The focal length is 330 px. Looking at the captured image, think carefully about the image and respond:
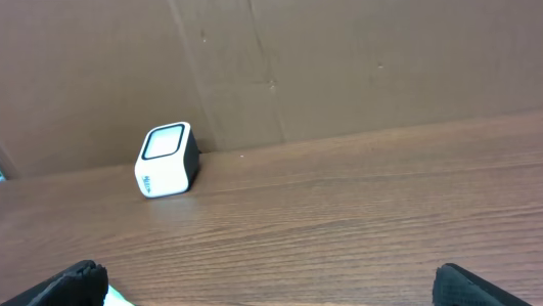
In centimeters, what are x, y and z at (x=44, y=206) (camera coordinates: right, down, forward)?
(-45.8, 10.7, 66.9)

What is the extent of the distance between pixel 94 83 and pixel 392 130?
615 millimetres

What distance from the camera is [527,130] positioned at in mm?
485

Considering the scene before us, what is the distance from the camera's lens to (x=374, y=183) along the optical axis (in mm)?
456

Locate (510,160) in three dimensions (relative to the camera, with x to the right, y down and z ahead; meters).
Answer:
(0.316, 0.009, 0.429)

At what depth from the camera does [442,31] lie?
1.705 ft

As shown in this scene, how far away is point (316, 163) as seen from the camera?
0.552m

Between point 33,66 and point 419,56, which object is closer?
point 419,56

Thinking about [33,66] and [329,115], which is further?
[33,66]

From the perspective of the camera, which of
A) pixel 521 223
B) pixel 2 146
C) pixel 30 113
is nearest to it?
pixel 521 223

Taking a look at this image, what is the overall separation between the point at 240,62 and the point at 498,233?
18.61 inches

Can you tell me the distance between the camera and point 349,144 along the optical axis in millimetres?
586

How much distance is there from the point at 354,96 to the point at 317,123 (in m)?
0.085

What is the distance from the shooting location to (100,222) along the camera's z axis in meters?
0.546

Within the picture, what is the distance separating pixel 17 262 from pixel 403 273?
540 millimetres

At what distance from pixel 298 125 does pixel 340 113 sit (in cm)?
8.4

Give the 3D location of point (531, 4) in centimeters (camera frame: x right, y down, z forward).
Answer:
(38.2, -21.8, 47.9)

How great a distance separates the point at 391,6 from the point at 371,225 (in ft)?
1.149

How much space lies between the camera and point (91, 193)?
66.4 cm

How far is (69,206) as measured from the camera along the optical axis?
2.093 ft

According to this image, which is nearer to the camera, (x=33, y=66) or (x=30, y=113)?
(x=33, y=66)

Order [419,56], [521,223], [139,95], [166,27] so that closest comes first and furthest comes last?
[521,223] < [419,56] < [166,27] < [139,95]

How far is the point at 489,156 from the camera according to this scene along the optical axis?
44.9 cm
